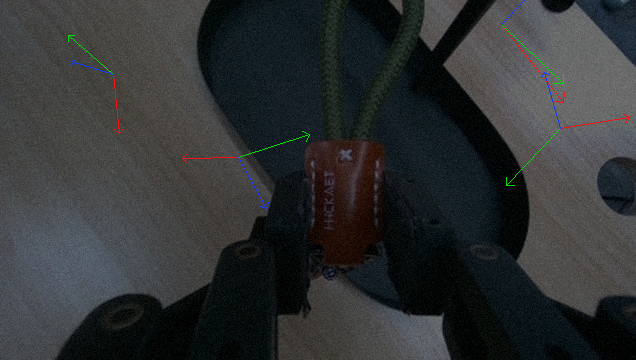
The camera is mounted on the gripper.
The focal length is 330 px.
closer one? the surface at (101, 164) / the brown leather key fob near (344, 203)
Closer: the brown leather key fob near (344, 203)
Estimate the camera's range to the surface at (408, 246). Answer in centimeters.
Looks like 7.2 cm.
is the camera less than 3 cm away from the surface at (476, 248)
no
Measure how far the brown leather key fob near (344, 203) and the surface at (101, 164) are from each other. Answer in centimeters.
Around 24.2 cm, point to point.
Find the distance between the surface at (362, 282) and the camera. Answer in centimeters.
That's 24.4 cm.
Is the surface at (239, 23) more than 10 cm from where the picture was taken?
yes
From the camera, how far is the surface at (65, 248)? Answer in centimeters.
I'd say 24.1 cm.
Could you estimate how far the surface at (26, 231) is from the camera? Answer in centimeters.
It's roughly 24.1 cm from the lens.
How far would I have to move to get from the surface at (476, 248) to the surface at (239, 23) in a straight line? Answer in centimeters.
Roughly 27.0 cm in a straight line.
